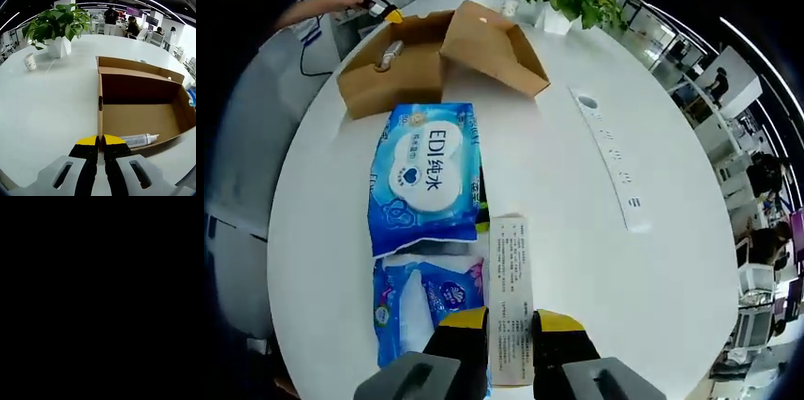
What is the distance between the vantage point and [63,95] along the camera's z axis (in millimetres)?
258

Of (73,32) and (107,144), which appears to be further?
(73,32)

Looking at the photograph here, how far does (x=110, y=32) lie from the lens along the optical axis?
2.061 m

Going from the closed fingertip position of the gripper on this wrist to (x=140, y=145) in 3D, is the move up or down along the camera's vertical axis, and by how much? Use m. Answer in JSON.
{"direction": "down", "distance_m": 0.054}

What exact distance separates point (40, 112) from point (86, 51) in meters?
0.414

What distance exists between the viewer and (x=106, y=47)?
503mm

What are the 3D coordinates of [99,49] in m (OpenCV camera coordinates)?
(0.007, -0.304, 0.478)

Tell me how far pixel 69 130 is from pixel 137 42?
37.51 inches

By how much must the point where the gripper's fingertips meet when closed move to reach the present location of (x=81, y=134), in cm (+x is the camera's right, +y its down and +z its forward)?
(-4.3, 3.9, 6.6)

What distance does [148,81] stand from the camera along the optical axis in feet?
0.623

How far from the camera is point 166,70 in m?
0.275

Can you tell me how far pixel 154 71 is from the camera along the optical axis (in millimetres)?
326

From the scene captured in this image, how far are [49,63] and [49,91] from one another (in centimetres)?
21.7

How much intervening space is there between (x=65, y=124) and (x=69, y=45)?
0.418 meters

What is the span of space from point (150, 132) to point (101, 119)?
0.544ft

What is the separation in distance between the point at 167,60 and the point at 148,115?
0.660m

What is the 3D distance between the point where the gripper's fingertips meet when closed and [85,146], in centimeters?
4.7

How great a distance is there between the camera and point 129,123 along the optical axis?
0.684 ft

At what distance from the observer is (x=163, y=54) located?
0.591 meters

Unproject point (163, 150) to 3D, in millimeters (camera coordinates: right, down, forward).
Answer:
(184, 148, 155)

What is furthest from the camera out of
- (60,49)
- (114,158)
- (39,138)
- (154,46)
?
(154,46)

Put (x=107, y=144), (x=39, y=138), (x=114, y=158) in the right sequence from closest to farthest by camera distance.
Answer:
1. (x=114, y=158)
2. (x=107, y=144)
3. (x=39, y=138)

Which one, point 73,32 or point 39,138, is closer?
point 39,138

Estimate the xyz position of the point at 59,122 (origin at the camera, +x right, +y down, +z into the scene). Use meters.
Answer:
(-0.102, 0.064, 0.206)

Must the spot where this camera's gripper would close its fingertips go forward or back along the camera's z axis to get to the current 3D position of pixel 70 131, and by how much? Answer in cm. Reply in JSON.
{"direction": "forward", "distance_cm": 6.9}

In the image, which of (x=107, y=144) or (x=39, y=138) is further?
(x=39, y=138)

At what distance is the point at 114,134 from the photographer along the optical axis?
19.0cm
